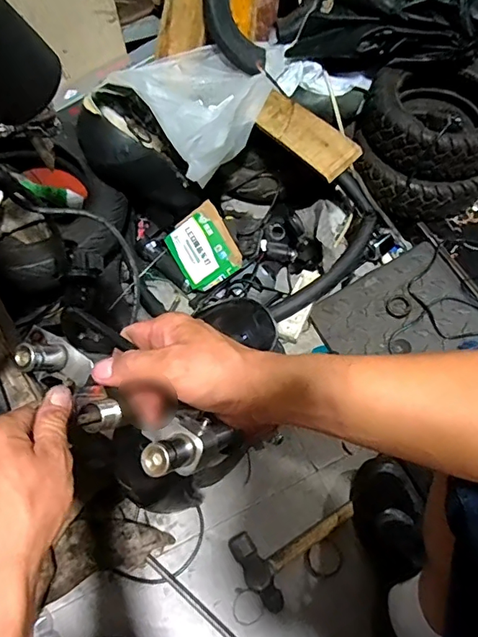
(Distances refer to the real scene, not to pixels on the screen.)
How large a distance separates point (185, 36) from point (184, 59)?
0.04 m

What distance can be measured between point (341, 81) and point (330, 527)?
0.77 metres

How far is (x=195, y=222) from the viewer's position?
0.88m

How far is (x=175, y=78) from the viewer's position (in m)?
0.90

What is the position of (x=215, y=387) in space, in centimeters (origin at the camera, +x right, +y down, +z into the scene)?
(-1.6, 4.7, 33.0)

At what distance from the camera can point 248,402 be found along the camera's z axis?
1.107 ft

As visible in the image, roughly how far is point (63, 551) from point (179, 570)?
16.9 cm

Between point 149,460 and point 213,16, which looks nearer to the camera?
point 149,460

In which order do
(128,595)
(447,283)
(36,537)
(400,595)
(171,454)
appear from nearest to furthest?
(36,537) → (171,454) → (400,595) → (128,595) → (447,283)

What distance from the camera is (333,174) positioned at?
0.73 meters

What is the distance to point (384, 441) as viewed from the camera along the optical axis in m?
0.32

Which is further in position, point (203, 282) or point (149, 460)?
point (203, 282)

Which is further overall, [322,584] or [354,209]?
[354,209]

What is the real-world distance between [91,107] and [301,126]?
1.139 ft

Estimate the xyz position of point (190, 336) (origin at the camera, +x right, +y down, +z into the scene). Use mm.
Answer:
(-35, 13, 347)

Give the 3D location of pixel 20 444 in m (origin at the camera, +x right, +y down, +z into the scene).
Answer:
(-0.151, 0.087, 0.331)

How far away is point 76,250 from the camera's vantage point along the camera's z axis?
2.226 ft

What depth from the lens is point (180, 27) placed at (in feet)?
2.91

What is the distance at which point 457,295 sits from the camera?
2.735 feet

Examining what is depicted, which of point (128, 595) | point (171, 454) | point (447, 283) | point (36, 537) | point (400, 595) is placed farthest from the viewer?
point (447, 283)

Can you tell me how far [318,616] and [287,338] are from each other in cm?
42.5

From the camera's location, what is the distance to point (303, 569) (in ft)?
2.31

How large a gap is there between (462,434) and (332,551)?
51.8 cm
